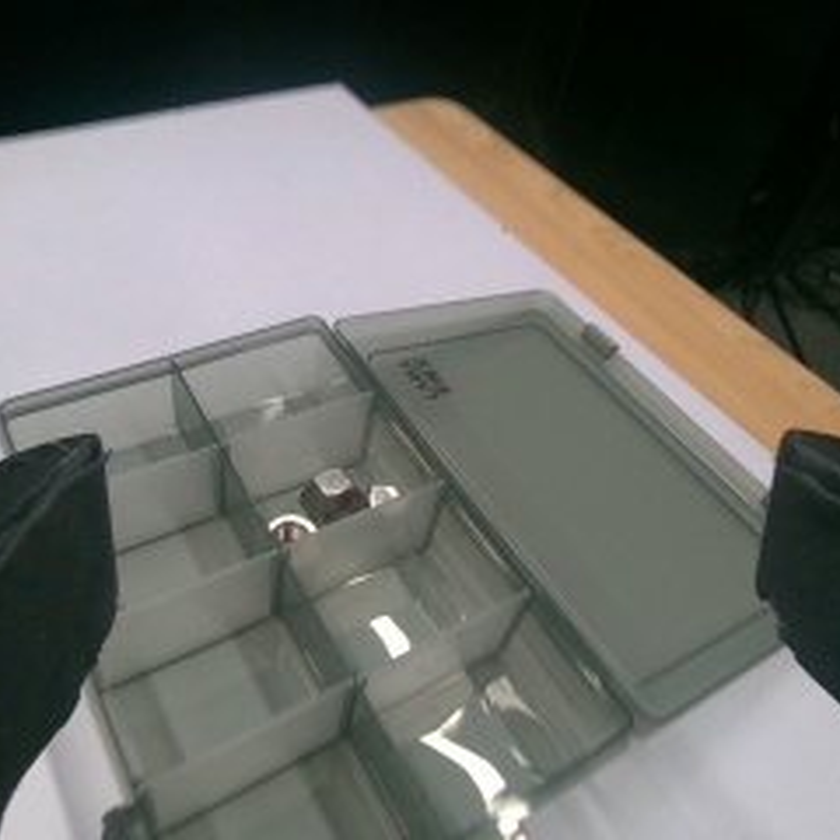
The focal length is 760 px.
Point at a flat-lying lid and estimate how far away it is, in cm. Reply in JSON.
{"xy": [617, 498], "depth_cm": 31.3}
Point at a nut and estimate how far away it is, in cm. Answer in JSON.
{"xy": [334, 498], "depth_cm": 29.1}
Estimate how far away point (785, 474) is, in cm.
8.4
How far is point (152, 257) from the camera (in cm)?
39.8
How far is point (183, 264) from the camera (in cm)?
39.8
